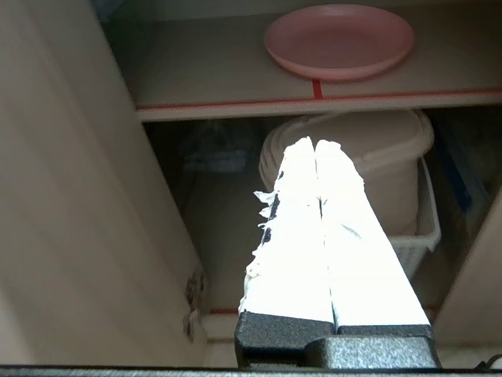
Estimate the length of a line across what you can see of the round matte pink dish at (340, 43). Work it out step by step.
Physical span ≈ 19.4 cm
Opposite edges: (264, 43), (413, 43)
Span in pixels = 413 - 264 = 149 px
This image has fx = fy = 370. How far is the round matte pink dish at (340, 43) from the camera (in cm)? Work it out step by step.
Depth = focal length × physical span / span in pixels = 370 × 19.4 / 149 = 48.2 cm
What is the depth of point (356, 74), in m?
0.446
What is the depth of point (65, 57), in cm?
30.8
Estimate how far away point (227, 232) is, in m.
0.832
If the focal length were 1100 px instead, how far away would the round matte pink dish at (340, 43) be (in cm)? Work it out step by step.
Depth = focal length × physical span / span in pixels = 1100 × 19.4 / 149 = 143.2 cm
